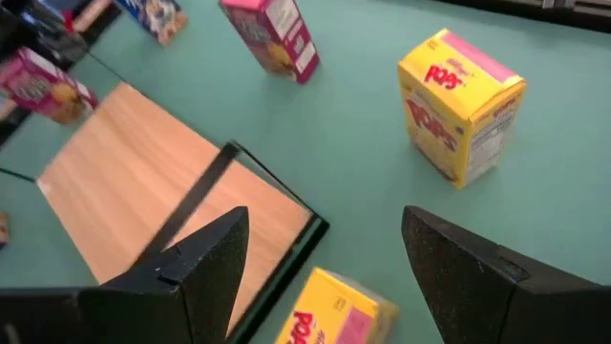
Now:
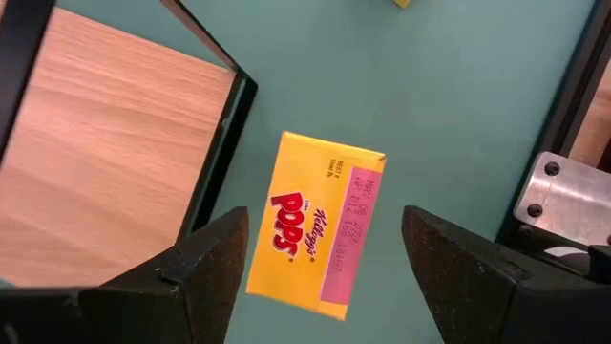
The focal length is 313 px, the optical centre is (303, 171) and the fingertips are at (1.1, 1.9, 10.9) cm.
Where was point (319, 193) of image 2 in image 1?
[325, 319]
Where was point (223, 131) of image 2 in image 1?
[293, 253]
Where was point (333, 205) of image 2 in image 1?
[332, 331]
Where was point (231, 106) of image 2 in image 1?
[303, 236]
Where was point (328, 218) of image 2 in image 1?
[326, 339]
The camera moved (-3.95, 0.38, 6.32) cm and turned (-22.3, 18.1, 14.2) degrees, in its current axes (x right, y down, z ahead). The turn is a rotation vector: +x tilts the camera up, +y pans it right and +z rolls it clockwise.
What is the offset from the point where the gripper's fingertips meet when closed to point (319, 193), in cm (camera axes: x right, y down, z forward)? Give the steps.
In image 1: (325, 319)
Lens distortion: small
Without the rotation = (325, 319) rotated by (22.3, -18.1, -14.2) degrees = (246, 192)
Shift in x = 246 − 319 = -73 px
Pixels from centre = 246 − 303 = -57 px
Depth = (focal length × move right − pixels from centre × move ahead) ÷ shift = (313 × (-3.95) − (-57) × 6.32) ÷ (-73) = (-1236.35 − (-360.24)) ÷ (-73) = -876.11 ÷ (-73) = 12.0 cm
Right of the camera = (x − centre x) × depth ÷ focal length = (319 − 303) × 12.0 ÷ 313 = 0.6 cm
Down from the camera = (y − centre y) × depth ÷ focal length = (193 − 171) × 12.0 ÷ 313 = 0.8 cm
From the fingertips = (right, down, depth) − fingertips = (0.6, 0.8, 12.0) − (1.1, 1.9, 10.9) = (-0.5, -1.1, 1.1) cm
Between the fingers? maybe
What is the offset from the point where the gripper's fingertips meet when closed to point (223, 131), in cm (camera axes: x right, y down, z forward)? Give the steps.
In image 1: (293, 253)
Lens distortion: small
Without the rotation = (293, 253) rotated by (22.3, -18.1, -14.2) degrees = (197, 143)
Shift in x = 197 − 223 = -26 px
Pixels from centre = 197 − 303 = -106 px
Depth = (focal length × move right − pixels from centre × move ahead) ÷ shift = (313 × (-3.95) − (-106) × 6.32) ÷ (-26) = (-1236.35 − (-669.92)) ÷ (-26) = -566.43 ÷ (-26) = 21.8 cm
Right of the camera = (x − centre x) × depth ÷ focal length = (223 − 303) × 21.8 ÷ 313 = -5.6 cm
Down from the camera = (y − centre y) × depth ÷ focal length = (131 − 171) × 21.8 ÷ 313 = -2.8 cm
From the fingertips = (right, down, depth) − fingertips = (-5.6, -2.8, 21.8) − (1.1, 1.9, 10.9) = (-6.7, -4.7, 10.9) cm
Between the fingers? no
